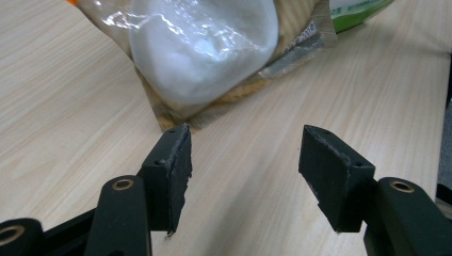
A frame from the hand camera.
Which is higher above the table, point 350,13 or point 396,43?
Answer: point 350,13
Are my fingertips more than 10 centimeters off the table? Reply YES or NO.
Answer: NO
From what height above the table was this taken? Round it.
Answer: 15 centimeters
